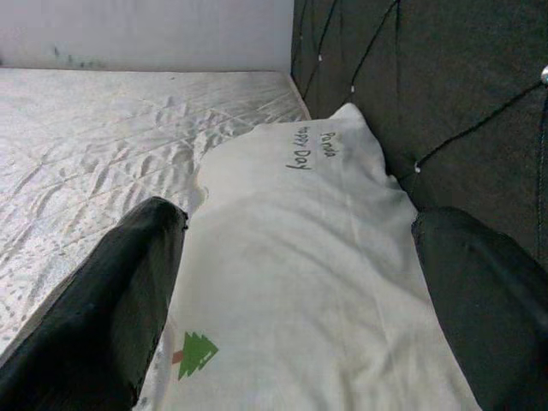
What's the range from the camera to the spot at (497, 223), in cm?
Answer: 32 cm.
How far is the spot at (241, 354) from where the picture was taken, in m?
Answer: 0.30 m.
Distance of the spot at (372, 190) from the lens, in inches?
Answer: 17 in.
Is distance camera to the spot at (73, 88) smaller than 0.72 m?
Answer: Nope.
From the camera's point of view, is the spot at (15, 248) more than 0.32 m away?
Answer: Yep.
